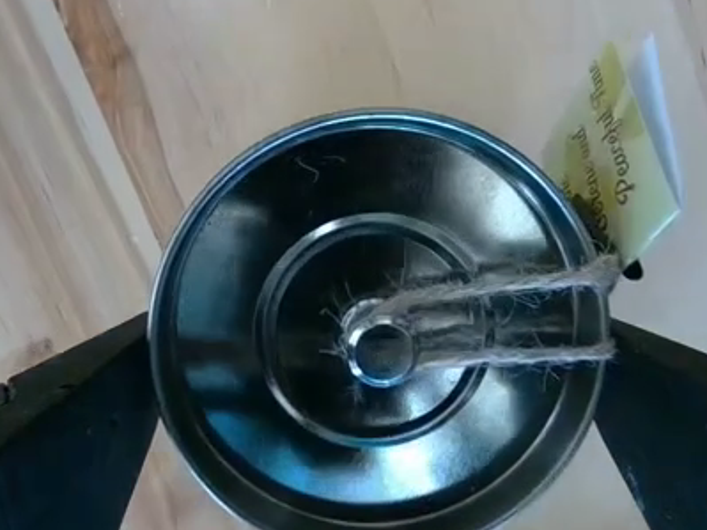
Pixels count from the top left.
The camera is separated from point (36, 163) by 17 cm.
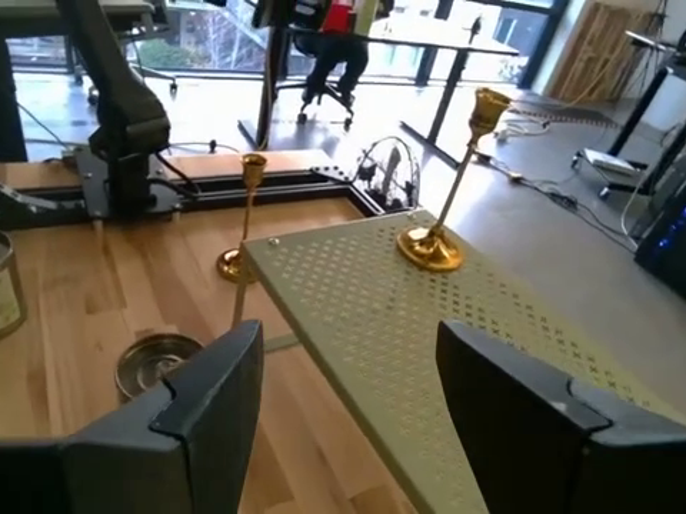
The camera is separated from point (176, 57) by 342 cm.
